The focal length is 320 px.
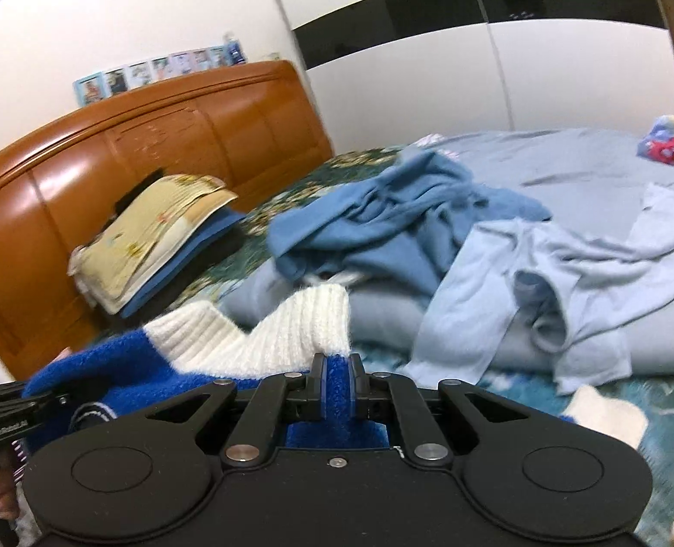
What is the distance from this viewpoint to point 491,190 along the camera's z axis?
486mm

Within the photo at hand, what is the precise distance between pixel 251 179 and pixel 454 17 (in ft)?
4.082

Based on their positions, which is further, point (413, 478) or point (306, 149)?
point (306, 149)

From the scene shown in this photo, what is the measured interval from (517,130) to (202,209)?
1429 millimetres

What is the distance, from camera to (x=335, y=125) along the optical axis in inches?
67.32

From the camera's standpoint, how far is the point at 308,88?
65.10 inches

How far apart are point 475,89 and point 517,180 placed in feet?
3.196

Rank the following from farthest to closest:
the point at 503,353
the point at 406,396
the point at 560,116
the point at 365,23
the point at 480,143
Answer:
the point at 365,23, the point at 560,116, the point at 480,143, the point at 503,353, the point at 406,396

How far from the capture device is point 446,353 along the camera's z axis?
12.62 inches

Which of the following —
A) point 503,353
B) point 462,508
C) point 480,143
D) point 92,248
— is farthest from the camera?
point 480,143

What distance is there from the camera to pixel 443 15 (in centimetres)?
111.7

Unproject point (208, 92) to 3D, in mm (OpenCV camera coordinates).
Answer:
(-488, -690, 1015)

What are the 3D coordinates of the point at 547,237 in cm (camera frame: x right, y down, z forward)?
(25.7, -4.5, 33.2)

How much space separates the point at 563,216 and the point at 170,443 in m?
0.549

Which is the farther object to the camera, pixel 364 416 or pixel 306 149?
pixel 306 149

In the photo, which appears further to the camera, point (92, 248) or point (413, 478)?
point (92, 248)

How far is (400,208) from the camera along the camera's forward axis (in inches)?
14.71

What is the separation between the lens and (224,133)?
1.058m

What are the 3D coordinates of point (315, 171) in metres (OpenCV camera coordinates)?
(-0.096, -0.466, 1.416)

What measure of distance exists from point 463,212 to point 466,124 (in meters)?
1.281

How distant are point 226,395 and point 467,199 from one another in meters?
0.410

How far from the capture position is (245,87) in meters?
1.158

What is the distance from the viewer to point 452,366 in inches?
12.46
